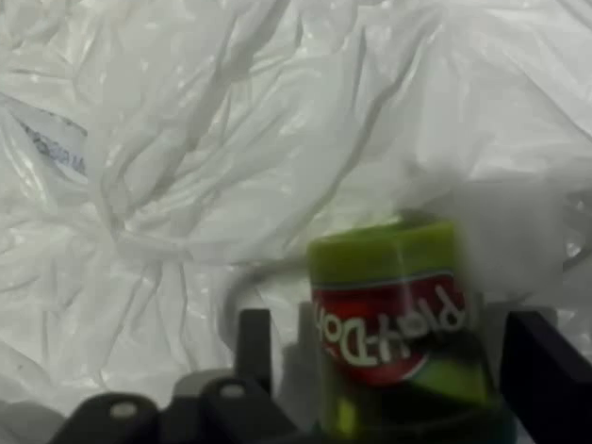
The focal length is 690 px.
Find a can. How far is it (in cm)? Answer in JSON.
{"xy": [398, 336], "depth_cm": 15.3}
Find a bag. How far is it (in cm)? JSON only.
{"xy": [148, 128], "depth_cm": 18.9}
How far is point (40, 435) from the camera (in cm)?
22.7
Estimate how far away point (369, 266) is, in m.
0.156
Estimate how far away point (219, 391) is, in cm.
12.2
